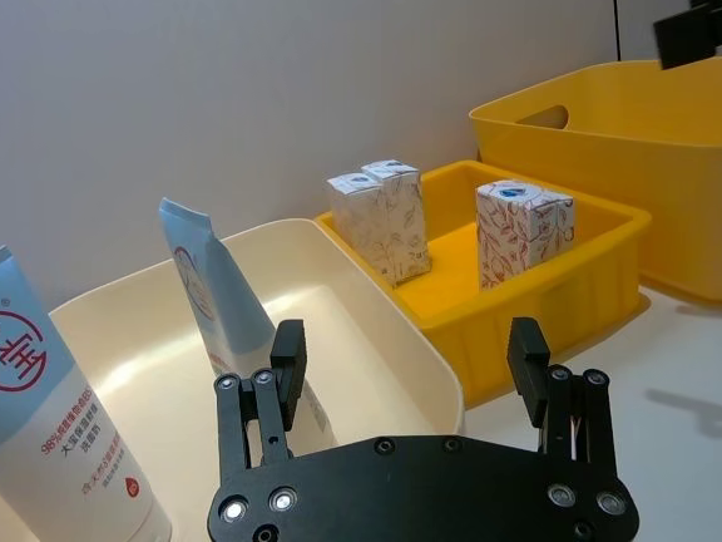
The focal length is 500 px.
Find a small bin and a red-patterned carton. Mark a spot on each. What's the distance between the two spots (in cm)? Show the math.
Small bin: at (583, 290), depth ≈ 31.0 cm
Red-patterned carton: at (524, 221), depth ≈ 29.7 cm
Gap in the image plane ≈ 5.9 cm
Depth gap = 31.0 − 29.7 = 1.3 cm
Straight-line distance = √(gap in the image plane² + depth gap²) = √(5.9² + 1.3²) = 6.0 cm
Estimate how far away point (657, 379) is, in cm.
29.1
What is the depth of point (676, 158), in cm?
29.3
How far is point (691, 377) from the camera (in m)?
0.285
